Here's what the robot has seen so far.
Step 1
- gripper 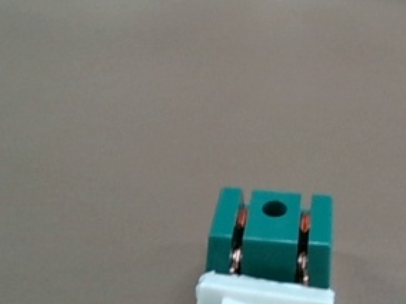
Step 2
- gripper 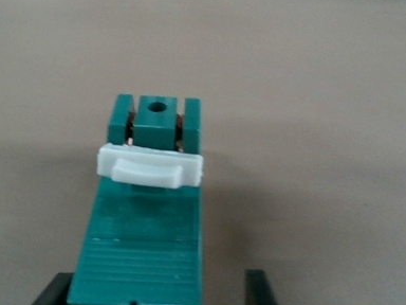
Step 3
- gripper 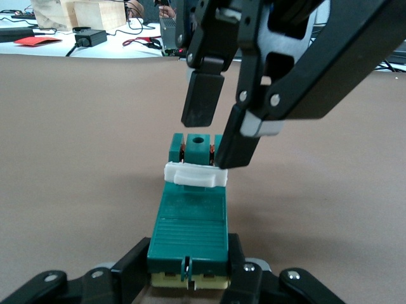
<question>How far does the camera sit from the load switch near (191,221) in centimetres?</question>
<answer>14.0</answer>
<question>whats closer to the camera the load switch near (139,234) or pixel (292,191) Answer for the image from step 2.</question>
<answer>load switch near (139,234)</answer>
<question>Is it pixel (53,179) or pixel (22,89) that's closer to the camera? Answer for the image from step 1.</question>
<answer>pixel (53,179)</answer>
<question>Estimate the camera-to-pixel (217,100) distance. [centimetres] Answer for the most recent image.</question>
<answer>17.9</answer>
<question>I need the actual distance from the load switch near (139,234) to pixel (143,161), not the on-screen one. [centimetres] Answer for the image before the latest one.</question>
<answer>2.6</answer>
